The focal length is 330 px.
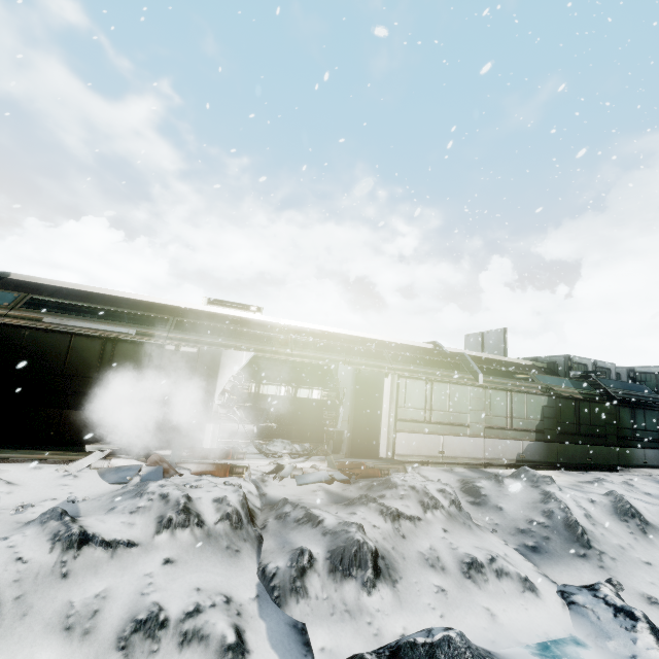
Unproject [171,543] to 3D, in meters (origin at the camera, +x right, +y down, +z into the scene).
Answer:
(-2.19, 2.96, 4.57)

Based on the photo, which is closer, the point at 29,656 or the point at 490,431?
the point at 29,656

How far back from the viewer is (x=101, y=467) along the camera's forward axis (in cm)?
695

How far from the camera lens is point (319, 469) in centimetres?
843

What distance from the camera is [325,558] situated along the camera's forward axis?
192 inches

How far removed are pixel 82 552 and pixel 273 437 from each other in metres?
11.5

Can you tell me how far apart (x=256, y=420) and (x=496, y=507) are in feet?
36.7

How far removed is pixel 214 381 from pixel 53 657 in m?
5.85

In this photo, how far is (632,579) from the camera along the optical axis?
6133mm

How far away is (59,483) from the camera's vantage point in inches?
241

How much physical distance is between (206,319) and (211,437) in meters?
4.23

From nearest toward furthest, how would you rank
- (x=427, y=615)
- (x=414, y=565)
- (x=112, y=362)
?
(x=427, y=615)
(x=414, y=565)
(x=112, y=362)

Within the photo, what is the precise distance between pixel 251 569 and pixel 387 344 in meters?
10.3

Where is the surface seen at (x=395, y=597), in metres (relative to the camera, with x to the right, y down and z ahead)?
(0.96, 3.87, 4.75)

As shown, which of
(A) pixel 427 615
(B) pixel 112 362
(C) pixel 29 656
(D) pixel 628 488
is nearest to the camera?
(C) pixel 29 656

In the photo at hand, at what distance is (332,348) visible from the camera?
1588 centimetres

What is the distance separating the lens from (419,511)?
6660 millimetres

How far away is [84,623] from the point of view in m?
3.41

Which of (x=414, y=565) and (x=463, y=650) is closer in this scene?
(x=463, y=650)

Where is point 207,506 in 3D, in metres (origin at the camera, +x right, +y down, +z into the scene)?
(-1.95, 2.82, 5.25)

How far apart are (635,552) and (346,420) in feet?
22.6

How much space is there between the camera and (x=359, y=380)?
10609 mm

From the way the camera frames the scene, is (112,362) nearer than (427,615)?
No
